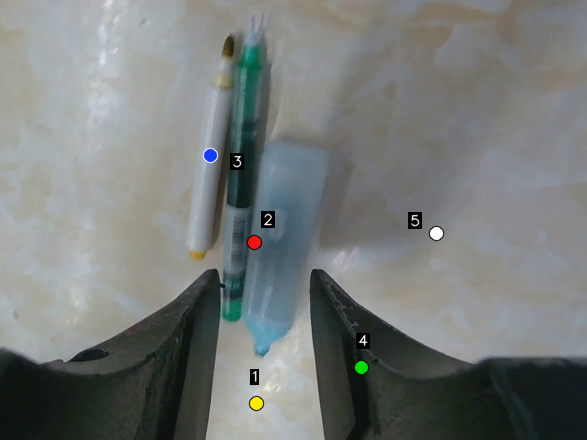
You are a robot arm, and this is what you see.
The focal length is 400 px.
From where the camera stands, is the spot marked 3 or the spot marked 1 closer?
The spot marked 3
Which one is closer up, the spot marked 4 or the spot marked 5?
The spot marked 4
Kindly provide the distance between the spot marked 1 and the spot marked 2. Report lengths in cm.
~10.6cm
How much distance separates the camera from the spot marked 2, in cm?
~15.8cm
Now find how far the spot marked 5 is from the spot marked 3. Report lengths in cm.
~8.9cm
